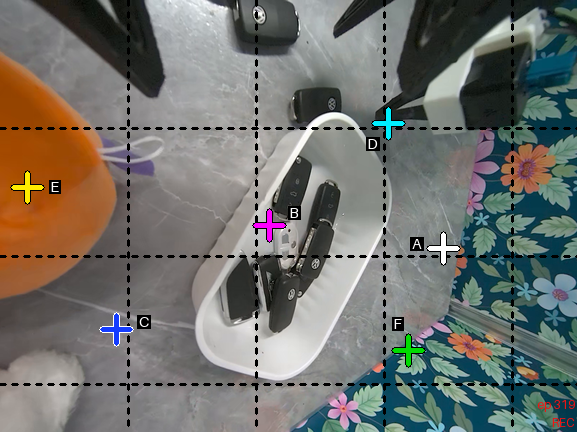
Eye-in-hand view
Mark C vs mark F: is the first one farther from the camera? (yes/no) No
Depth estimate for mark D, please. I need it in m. 0.365
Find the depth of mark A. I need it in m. 0.559
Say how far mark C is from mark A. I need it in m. 0.619
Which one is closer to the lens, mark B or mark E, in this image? mark E
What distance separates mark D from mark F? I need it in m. 0.488
